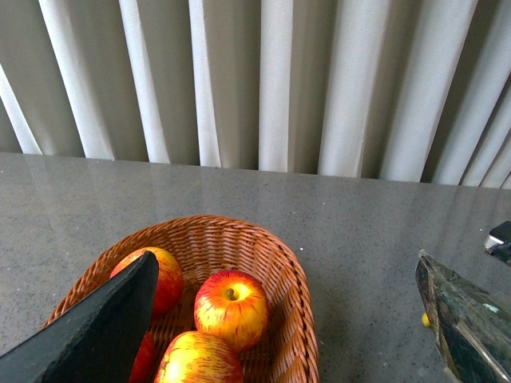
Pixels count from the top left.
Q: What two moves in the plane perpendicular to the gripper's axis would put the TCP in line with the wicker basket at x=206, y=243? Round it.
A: 3 in to the left, 8 in down
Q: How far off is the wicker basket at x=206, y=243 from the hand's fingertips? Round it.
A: 13 in
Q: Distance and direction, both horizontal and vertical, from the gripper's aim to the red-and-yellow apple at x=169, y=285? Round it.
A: 4 in to the left, 7 in down
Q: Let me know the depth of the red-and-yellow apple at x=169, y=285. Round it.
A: 13 in
